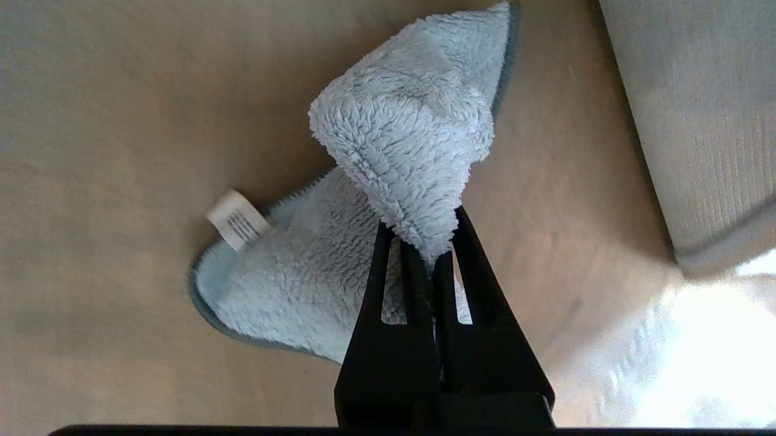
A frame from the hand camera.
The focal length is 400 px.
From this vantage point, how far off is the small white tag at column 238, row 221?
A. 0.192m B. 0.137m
A
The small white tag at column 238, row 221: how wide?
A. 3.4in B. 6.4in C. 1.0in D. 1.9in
C
